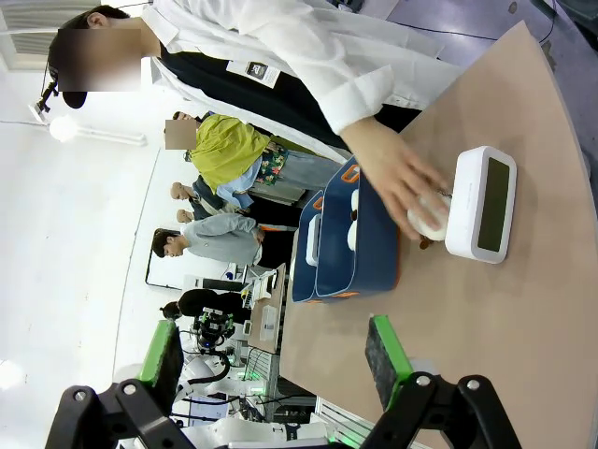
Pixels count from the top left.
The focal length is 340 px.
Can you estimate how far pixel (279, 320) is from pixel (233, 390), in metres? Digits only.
0.616
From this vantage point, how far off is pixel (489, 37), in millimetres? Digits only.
1399
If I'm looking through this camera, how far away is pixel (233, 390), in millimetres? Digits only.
2126
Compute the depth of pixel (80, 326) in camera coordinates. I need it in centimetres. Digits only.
372.6
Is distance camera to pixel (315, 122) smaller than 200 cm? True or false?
True
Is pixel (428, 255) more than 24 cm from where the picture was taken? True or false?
True
